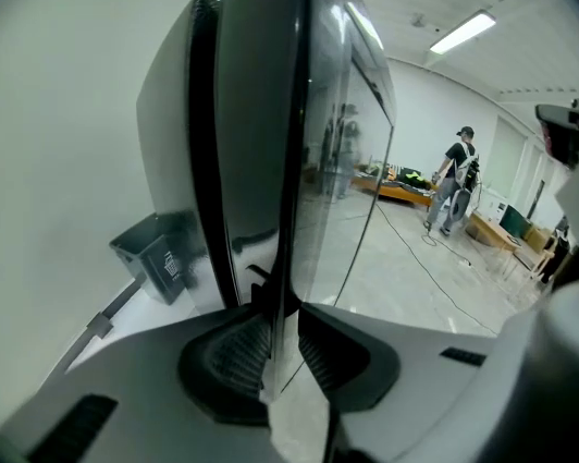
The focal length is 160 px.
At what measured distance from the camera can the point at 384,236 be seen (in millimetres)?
1649

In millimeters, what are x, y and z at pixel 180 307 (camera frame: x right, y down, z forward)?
(-419, 298, 530)

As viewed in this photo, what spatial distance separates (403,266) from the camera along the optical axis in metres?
1.264

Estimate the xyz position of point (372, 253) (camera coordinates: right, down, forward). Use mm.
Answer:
(776, 206, 1434)

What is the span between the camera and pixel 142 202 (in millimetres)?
481

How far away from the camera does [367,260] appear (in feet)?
4.411

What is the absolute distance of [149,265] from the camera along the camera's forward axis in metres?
0.398

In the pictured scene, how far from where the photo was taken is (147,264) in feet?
1.278

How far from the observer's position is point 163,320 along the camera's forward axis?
1.556ft

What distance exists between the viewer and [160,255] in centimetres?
43.5

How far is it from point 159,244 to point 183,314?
0.936 ft

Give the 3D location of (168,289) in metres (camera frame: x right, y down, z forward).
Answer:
(-0.435, 0.212, 0.492)

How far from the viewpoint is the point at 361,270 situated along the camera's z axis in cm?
124.6
